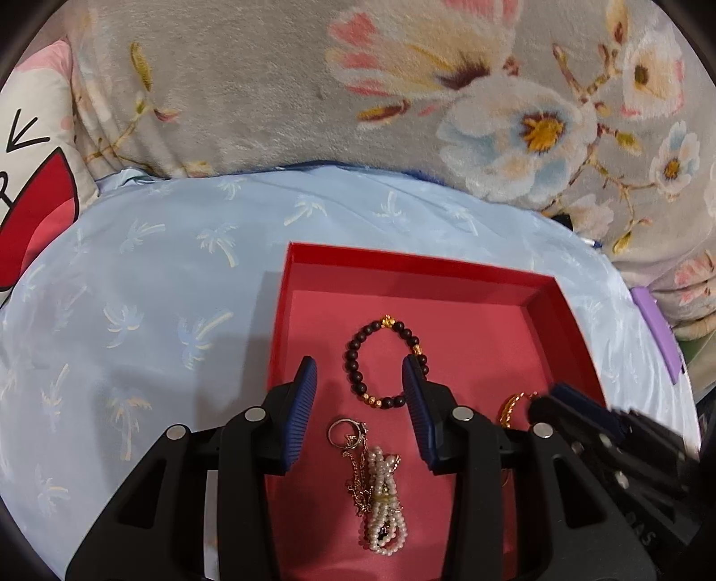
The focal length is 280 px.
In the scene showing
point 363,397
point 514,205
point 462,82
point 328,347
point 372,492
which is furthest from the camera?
point 514,205

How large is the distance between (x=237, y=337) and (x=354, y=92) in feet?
0.84

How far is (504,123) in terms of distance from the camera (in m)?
0.24

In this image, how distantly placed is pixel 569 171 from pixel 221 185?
0.46 meters

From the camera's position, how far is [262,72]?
202mm

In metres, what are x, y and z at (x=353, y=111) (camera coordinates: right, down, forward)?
(-0.005, -0.194, 0.254)

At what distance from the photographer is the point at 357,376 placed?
6.82 inches

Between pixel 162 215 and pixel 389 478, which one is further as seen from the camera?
pixel 162 215

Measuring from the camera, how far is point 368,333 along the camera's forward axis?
196mm

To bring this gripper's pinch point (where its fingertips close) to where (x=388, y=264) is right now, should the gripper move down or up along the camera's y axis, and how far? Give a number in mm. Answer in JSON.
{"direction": "up", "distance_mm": 54}

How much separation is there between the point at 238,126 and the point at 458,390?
34.6 centimetres

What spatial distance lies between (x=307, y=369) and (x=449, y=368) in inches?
5.03

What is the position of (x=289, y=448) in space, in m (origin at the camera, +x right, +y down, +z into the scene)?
(-0.020, 0.047, 0.070)

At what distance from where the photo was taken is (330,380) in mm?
172

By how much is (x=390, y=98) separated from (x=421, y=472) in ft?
1.08

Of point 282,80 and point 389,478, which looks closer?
point 389,478

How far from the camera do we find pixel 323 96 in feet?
0.77

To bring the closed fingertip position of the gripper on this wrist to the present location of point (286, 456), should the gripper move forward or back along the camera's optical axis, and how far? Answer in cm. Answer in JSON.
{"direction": "back", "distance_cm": 6.5}

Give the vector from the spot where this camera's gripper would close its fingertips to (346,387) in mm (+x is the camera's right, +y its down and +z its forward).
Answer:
(-8, 28, 41)

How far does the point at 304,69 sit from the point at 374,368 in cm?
28.3

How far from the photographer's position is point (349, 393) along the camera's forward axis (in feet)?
0.55

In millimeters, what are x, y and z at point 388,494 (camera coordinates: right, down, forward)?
(16, 112, 120)

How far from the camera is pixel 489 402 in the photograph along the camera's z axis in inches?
7.09

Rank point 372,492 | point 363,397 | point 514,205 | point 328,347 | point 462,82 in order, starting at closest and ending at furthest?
point 372,492 < point 363,397 < point 328,347 < point 462,82 < point 514,205

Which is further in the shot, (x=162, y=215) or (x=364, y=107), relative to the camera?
(x=364, y=107)

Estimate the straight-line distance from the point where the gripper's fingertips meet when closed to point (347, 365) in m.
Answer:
0.05

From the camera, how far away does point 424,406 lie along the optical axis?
0.272 ft
